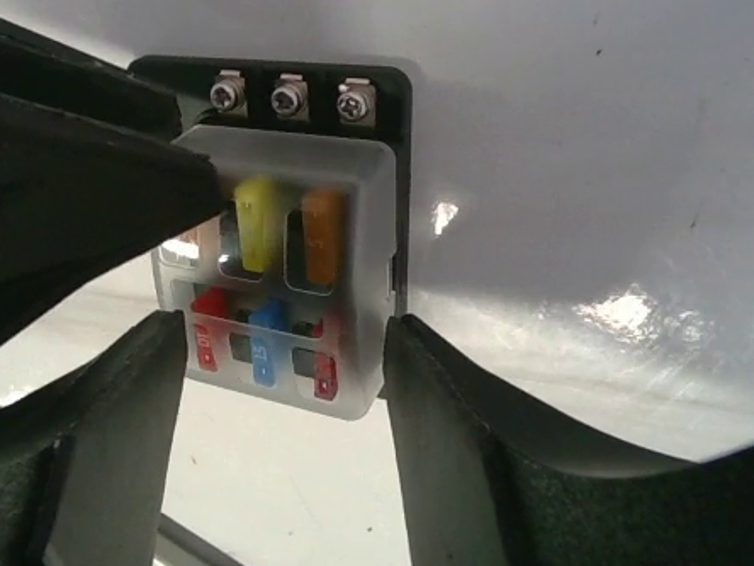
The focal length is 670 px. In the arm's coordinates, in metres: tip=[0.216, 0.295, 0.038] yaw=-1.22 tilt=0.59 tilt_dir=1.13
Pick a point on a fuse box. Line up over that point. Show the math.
Fuse box: pixel (282, 283)
Going straight down, the gripper lands at: (271, 326)
Gap right in the picture ≈ 0.005 m
Gap up in the picture ≈ 0.015 m
Picture right, in the arm's axes = (cos(yaw), sin(yaw)) = (cos(-1.22), sin(-1.22)) = (0.344, -0.939)
Picture up, in the arm's axes = (-sin(yaw), cos(yaw)) = (0.939, 0.344)
Move = gap right × picture right + gap up × picture up = 0.005 × (0.344, -0.939) + 0.015 × (0.939, 0.344) = (0.016, 0.000) m
Goal = tip + move = (0.216, 0.295) + (0.016, 0.000) = (0.232, 0.295) m
Length of the move = √(0.016² + 0.000²) = 0.016 m
Lined up already (within 0.02 m)? 0.016 < 0.02, so yes
